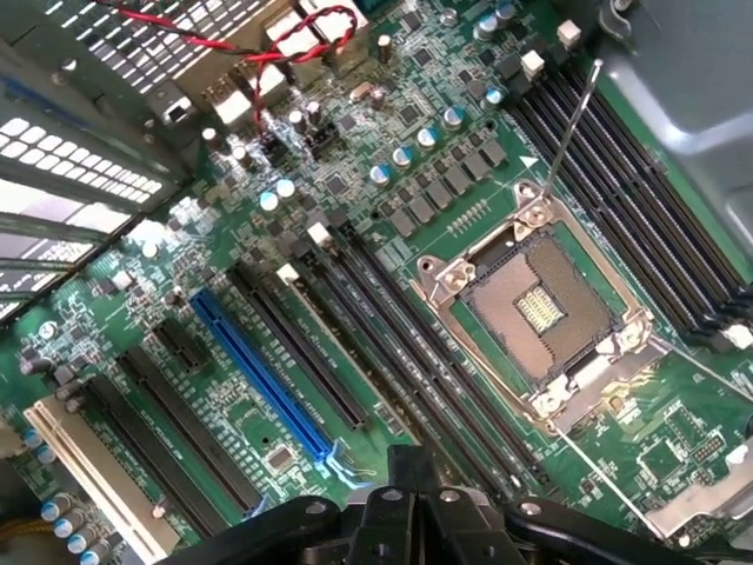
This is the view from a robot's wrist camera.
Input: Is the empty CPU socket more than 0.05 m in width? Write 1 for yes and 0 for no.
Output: 1
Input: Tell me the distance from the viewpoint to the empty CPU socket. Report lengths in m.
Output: 0.212 m
